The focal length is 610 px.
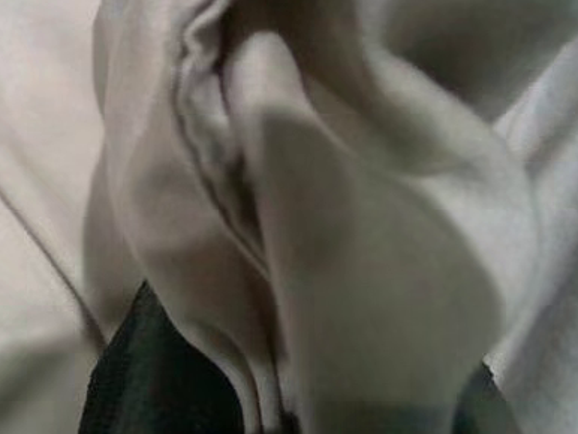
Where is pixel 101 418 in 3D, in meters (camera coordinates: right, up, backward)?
(-0.019, -0.020, -0.060)

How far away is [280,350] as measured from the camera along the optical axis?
0.066m

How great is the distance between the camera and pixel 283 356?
66 millimetres

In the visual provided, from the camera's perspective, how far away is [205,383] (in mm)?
61

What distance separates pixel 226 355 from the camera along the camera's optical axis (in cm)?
6.4

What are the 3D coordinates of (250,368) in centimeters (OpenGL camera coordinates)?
(-0.4, -1.6, -6.5)

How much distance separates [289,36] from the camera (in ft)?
0.209

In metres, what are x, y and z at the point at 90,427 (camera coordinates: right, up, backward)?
(-0.020, -0.021, -0.060)

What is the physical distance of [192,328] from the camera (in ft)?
0.207

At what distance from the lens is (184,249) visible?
6.5 centimetres

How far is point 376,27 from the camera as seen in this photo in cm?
6.2

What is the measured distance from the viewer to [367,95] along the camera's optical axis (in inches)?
2.47
